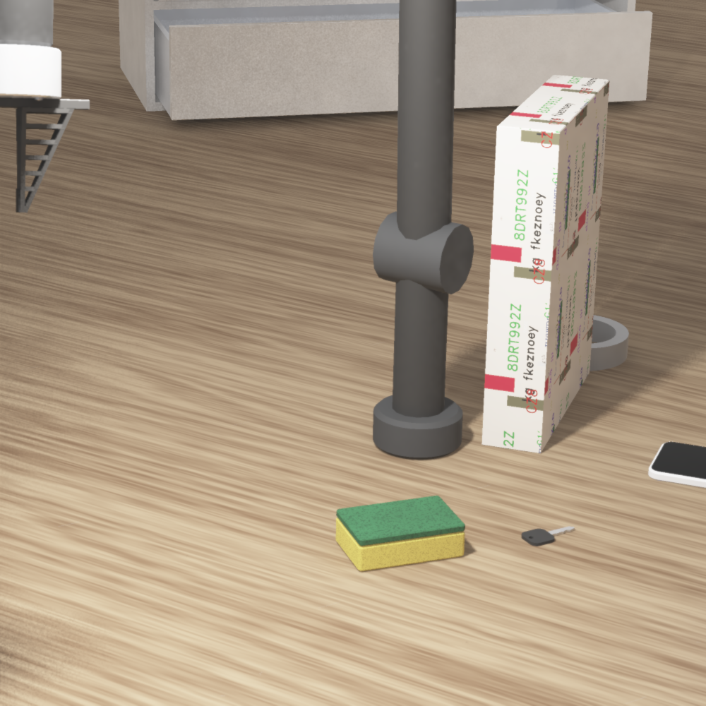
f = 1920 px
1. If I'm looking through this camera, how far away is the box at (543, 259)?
1.64 m.
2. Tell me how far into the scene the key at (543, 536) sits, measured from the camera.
1.54 m.
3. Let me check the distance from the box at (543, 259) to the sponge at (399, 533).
0.30 m.
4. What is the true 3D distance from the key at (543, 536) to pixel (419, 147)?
0.34 m.
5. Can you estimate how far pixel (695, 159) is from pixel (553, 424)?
1.00 m.
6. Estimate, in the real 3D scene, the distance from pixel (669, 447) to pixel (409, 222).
0.31 m.
